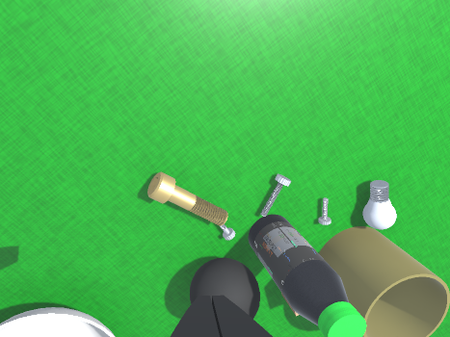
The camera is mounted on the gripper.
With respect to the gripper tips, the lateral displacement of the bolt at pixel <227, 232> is 1.4 in to the right.
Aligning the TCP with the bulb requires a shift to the right.
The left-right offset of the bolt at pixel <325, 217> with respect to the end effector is 5.4 in to the right.
